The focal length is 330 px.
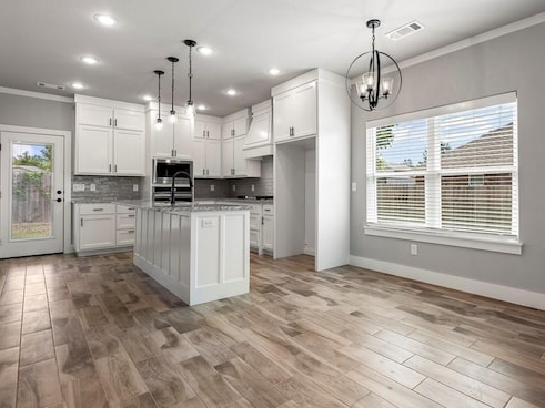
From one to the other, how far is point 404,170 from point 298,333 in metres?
2.49

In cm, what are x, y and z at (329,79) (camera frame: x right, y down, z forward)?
(78, -169, 440)

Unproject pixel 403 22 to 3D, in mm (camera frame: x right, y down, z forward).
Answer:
(1244, -1717, 3006)

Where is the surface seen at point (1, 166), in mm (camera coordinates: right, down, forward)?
(-4126, -580, 5412)

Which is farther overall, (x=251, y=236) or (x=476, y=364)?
(x=251, y=236)

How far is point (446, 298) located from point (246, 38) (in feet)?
11.1

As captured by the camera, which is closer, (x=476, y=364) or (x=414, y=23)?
(x=476, y=364)

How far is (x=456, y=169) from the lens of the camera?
11.5 ft

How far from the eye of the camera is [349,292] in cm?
350

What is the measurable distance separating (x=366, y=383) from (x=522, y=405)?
30.3 inches

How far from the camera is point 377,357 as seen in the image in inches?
84.6

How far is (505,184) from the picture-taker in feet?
10.2

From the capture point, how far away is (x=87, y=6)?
9.62 feet

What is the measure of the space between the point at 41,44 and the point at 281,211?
358cm

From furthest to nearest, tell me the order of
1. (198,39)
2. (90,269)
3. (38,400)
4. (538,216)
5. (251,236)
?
(251,236) > (90,269) > (198,39) > (538,216) > (38,400)

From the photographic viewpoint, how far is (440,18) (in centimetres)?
291

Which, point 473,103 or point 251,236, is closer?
point 473,103

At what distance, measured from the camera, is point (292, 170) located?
5391 mm

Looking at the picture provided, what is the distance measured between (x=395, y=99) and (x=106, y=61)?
3621 mm

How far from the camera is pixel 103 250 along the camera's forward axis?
5.81 meters

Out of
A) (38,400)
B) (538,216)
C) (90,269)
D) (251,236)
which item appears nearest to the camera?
(38,400)

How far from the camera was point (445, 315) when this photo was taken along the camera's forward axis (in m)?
2.80

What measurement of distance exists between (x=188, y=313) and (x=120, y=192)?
413 cm
